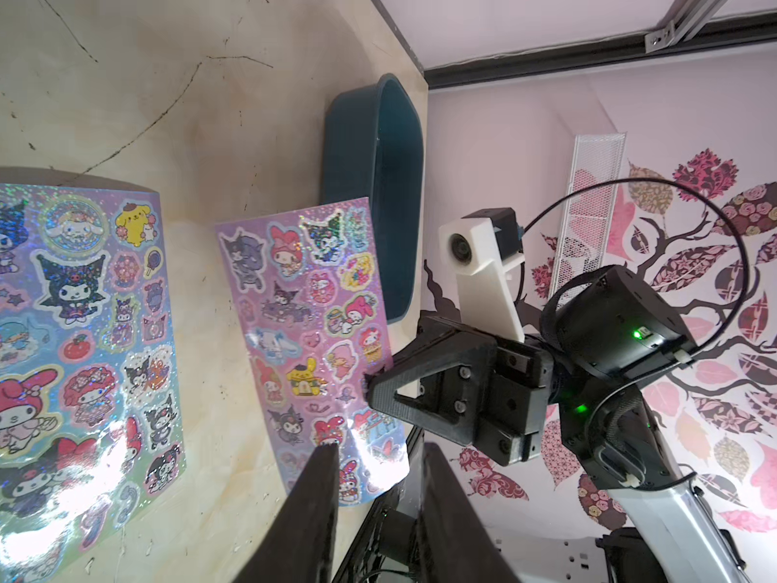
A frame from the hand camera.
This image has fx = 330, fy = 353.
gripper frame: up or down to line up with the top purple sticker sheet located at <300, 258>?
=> up
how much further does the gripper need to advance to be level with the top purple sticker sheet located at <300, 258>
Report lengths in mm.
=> 81 millimeters
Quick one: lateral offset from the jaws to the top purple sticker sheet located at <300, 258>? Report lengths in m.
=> left 0.035 meters
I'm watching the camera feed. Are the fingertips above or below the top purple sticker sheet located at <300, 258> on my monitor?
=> below
